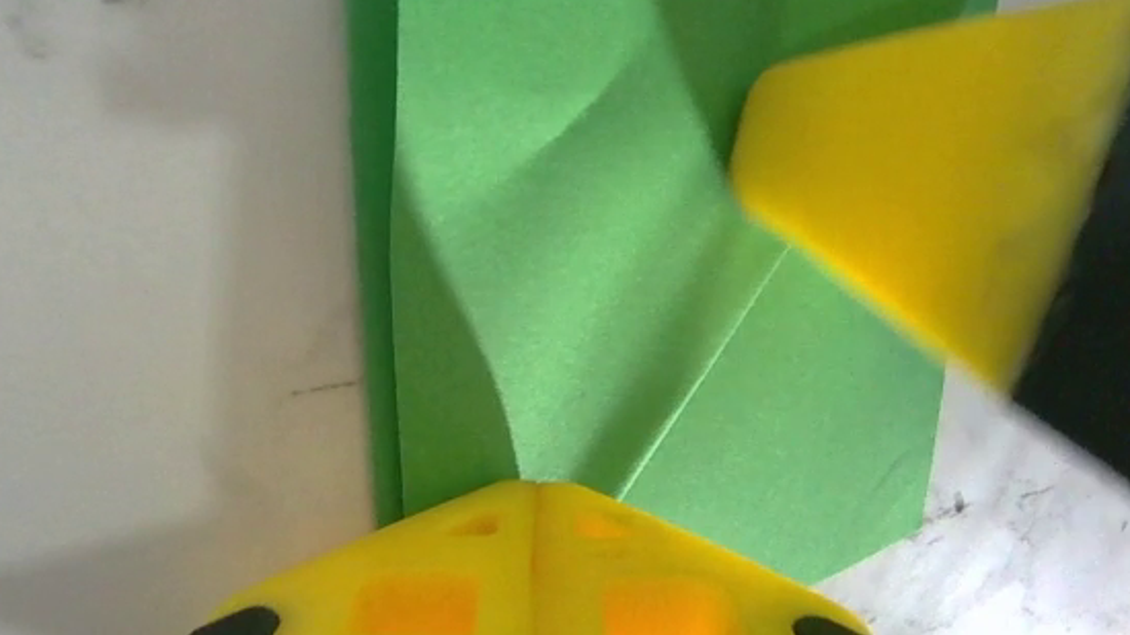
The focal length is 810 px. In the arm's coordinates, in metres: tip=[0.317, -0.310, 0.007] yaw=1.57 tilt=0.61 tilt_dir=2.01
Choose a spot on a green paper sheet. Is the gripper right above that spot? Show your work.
Green paper sheet: at (607, 333)
Where the gripper would land: (533, 528)
Offset right in the image ≈ 0.008 m
Offset up in the image ≈ 0.023 m
Image right, in the arm's axes = (cos(yaw), sin(yaw)) = (cos(1.57), sin(1.57)) = (0.001, 1.000)
Image up, in the arm's axes = (-sin(yaw), cos(yaw)) = (-1.000, 0.001)
Move = offset right × image right + offset up × image up = 0.008 × (0.001, 1.000) + 0.023 × (-1.000, 0.001) = (-0.023, 0.008) m
Target = tip + move = (0.317, -0.310) + (-0.023, 0.008) = (0.294, -0.302) m
Distance to move = √((-0.023)² + 0.008²) = 0.024 m
Lined up (within 0.02 m)? 0.024 ≥ 0.02, so no
